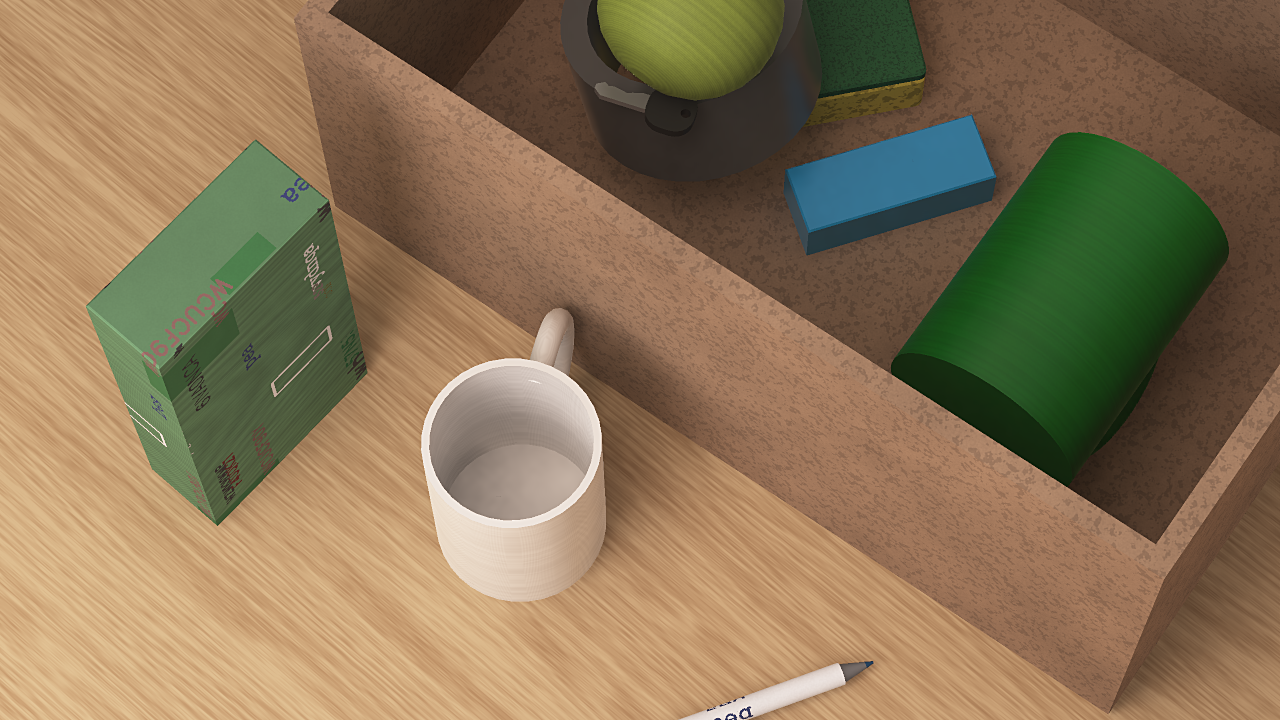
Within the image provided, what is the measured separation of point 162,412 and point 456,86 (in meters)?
0.239

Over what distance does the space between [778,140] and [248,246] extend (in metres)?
0.240

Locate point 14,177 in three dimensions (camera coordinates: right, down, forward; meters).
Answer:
(-0.261, -0.076, 1.465)

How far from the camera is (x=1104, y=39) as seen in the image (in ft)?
4.857

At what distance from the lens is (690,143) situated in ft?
4.520

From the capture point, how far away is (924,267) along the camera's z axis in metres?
1.443

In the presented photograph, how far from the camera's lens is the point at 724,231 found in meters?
1.450

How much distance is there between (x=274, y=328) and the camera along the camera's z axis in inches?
51.66

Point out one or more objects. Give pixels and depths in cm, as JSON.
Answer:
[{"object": "box", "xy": [233, 331], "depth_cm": 128.1}, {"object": "mug", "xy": [518, 470], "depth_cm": 141.0}]

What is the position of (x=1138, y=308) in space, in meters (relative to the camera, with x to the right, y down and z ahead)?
(0.188, -0.019, 1.327)

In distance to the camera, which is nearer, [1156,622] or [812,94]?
[1156,622]

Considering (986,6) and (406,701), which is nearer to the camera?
(406,701)

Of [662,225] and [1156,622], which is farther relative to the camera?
[662,225]

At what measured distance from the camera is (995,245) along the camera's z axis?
134.1cm

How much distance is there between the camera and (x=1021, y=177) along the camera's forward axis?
57.37 inches

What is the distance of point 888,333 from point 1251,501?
0.161m

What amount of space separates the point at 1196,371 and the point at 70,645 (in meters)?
0.466

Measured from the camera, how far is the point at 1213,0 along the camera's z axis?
55.33 inches
